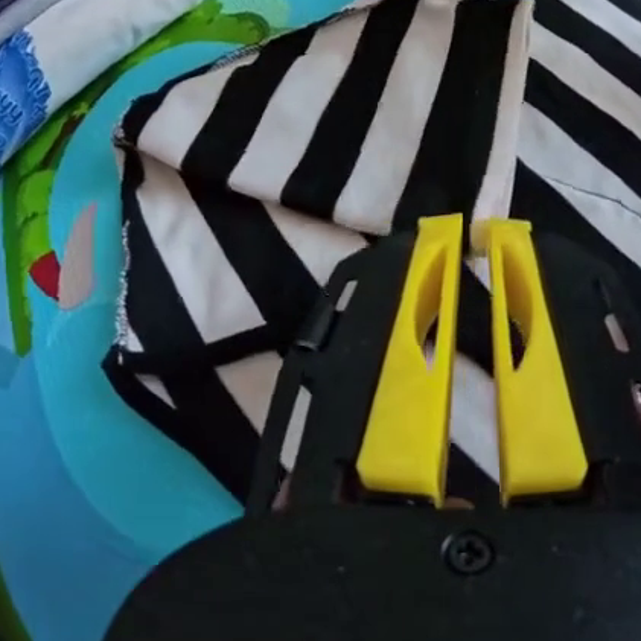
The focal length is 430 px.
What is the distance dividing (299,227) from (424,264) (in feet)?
0.533

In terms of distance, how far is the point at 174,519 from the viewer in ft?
0.781

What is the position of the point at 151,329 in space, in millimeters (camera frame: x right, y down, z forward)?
(-98, 9, 249)

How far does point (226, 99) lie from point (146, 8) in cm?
15.6

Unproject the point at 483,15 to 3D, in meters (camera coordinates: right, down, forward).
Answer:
(0.107, -0.223, 0.244)

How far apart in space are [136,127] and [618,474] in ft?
1.056

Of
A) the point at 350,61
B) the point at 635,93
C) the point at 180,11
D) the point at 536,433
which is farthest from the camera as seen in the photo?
the point at 180,11

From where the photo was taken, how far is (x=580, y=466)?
59 mm

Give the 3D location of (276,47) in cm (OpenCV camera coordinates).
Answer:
(-4.7, -20.1, 29.1)

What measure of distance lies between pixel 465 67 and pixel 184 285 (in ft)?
0.753

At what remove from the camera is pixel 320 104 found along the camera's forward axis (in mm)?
270

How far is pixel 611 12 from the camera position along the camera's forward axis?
21.6 centimetres

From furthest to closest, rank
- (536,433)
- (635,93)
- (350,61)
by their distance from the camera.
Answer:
1. (350,61)
2. (635,93)
3. (536,433)

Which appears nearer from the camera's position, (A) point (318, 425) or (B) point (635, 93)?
(A) point (318, 425)

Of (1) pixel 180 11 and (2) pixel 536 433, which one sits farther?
(1) pixel 180 11

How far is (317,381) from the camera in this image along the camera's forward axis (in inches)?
3.34

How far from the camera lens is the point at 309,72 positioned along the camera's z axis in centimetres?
28.0

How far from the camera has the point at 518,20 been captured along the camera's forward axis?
0.231 m

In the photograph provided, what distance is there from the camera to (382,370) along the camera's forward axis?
8.3 cm

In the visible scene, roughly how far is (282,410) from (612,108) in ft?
0.875

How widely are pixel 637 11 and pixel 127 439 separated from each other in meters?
0.480

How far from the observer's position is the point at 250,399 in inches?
9.33

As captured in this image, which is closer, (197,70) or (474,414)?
(474,414)
